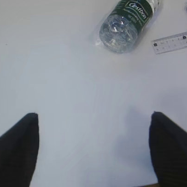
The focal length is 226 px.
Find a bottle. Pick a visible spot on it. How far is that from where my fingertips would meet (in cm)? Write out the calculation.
Where the fingertips would meet: at (93, 128), depth ≈ 12.0 cm
Bottle: at (131, 14), depth ≈ 35.9 cm
Ahead = object depth - fingertip depth = 35.9 - 12.0 = 23.9 cm
Right of the fingertips ≈ 6.3 cm
Down from the fingertips ≈ -11.8 cm
Distance = sqrt(ahead^2 + right^2 + down^2) = sqrt(23.9^2 + 6.3^2 + (-11.8)^2) = 27.4 cm
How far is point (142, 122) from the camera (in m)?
0.329
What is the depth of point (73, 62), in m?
0.389
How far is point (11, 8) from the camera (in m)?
0.466
